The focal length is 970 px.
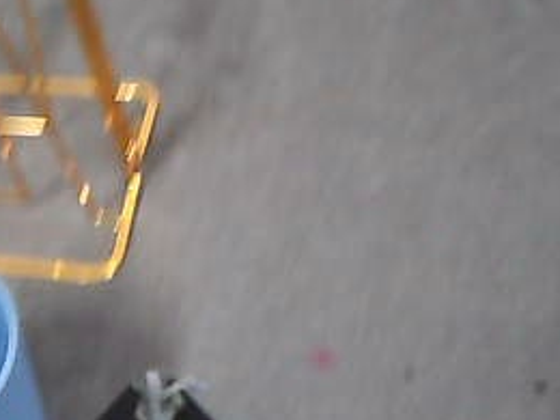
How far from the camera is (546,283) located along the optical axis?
1.481 feet

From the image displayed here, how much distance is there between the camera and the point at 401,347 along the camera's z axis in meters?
0.435

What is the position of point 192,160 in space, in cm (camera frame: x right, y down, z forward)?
(-4.5, -2.6, 50.5)

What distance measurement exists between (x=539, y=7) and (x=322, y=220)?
186 millimetres

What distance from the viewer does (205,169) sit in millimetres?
501

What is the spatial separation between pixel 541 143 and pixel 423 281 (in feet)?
0.332

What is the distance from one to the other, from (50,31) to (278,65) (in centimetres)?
14.3

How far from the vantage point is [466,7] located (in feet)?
1.840

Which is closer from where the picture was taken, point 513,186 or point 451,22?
point 513,186

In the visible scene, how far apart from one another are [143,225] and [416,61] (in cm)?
17.6

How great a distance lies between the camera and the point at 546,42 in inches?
21.27

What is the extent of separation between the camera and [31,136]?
0.522 meters

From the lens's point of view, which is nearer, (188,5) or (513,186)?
(513,186)

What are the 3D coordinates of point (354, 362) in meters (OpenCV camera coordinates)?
(0.032, 0.067, 0.431)

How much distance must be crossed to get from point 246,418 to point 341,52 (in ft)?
0.735

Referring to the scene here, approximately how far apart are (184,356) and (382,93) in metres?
0.184

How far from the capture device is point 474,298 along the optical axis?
448 mm

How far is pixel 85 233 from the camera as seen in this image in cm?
47.9

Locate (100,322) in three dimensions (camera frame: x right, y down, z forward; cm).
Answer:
(-8.4, 5.3, 44.8)

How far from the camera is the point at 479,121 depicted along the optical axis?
20.08 inches
